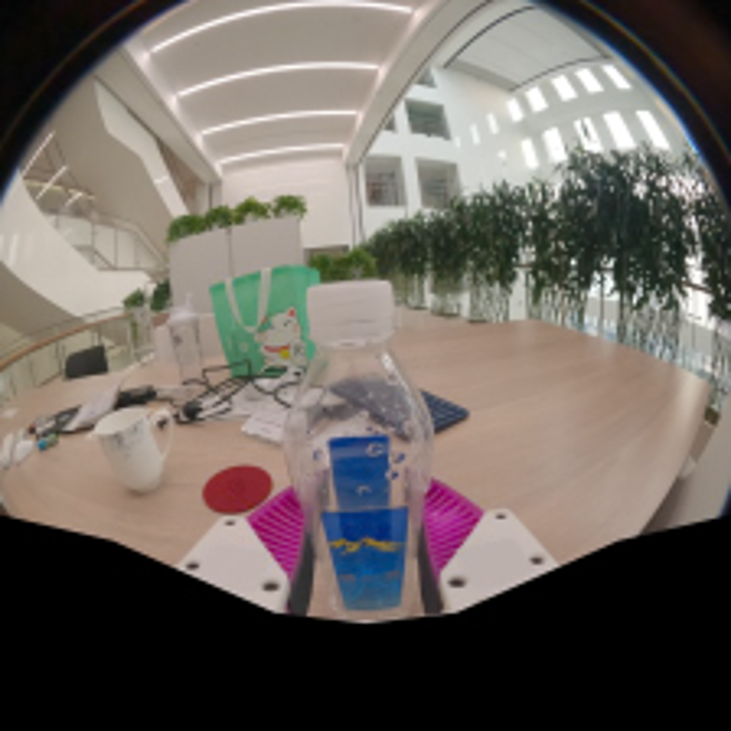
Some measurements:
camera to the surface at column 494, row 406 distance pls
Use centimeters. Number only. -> 44.4
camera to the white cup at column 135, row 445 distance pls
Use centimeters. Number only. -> 24.1
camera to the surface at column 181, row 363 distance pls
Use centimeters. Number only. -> 63.1
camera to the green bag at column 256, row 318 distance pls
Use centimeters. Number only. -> 64.1
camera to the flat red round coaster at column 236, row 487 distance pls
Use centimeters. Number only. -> 28.6
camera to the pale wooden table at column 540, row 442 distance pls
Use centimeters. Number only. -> 32.2
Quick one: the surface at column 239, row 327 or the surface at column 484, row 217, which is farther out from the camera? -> surface at column 484, row 217
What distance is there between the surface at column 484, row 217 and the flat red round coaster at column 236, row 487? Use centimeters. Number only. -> 309.8
